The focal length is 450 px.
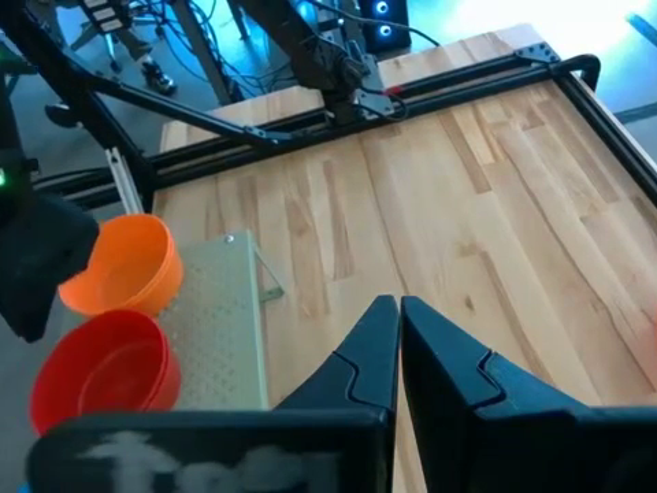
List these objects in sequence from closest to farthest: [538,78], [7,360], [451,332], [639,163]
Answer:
[451,332] < [639,163] < [538,78] < [7,360]

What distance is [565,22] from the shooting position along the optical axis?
2220 mm

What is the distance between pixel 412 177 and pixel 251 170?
11.08 inches

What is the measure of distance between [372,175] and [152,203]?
15.18 inches

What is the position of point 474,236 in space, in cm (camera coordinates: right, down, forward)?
(19.9, -1.4, 59.6)

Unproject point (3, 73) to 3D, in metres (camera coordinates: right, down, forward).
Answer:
(-0.221, -0.118, 0.320)

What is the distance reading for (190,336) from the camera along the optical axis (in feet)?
1.49

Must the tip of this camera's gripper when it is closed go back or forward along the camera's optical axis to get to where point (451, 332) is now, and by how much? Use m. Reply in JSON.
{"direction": "back", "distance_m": 0.025}

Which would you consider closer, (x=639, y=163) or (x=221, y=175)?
(x=639, y=163)

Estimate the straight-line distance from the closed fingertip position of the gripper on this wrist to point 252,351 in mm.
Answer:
340

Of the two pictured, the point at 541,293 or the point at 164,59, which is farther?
the point at 164,59

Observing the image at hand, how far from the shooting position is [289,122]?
2.637ft

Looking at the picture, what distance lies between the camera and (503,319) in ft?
1.70

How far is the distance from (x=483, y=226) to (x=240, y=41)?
2465 millimetres

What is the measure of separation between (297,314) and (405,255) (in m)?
0.17

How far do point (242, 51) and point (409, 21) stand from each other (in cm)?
98.2

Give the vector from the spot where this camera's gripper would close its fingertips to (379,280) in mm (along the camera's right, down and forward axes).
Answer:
(50, 27, 486)

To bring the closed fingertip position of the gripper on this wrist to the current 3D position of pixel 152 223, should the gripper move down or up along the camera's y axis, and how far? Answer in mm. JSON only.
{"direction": "up", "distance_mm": 42}

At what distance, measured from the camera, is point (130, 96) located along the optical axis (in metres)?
0.67

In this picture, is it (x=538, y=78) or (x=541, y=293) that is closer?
(x=541, y=293)

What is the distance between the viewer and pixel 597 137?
2.098ft

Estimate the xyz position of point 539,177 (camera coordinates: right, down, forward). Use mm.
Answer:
(308, -101, 625)

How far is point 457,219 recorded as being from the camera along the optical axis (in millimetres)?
618

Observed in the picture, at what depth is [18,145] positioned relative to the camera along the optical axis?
34.1cm

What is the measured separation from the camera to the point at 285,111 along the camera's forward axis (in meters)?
0.84

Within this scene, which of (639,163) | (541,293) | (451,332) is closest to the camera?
(451,332)

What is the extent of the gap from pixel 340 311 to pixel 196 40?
56.27 inches
